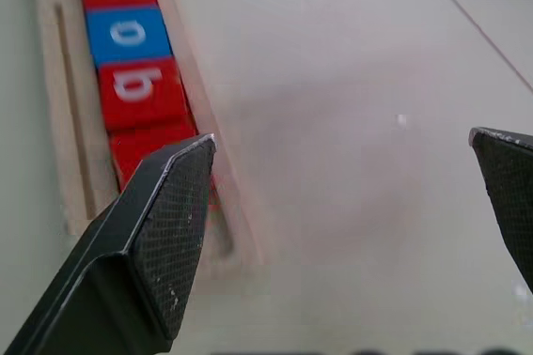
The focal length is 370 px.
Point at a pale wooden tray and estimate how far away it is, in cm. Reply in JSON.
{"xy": [86, 176], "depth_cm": 13.3}
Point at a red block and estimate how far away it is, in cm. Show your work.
Pixel: (141, 92)
Edges: (101, 99), (182, 85)
Apparent size = √((182 - 101)² + (99 - 85)²) = 82 px
Actual size ≈ 3.2 cm
Distance from the camera = focal length · actual size / apparent size = 370 · 3.2 / 82 = 14.4 cm
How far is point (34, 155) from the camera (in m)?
0.133
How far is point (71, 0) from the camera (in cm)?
17.3
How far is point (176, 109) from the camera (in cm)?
15.1
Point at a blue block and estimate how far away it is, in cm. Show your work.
Pixel: (124, 35)
Edges: (89, 39), (165, 28)
Apparent size = √((165 - 89)² + (39 - 28)²) = 77 px
Actual size ≈ 3.2 cm
Distance from the camera = focal length · actual size / apparent size = 370 · 3.2 / 77 = 15.4 cm
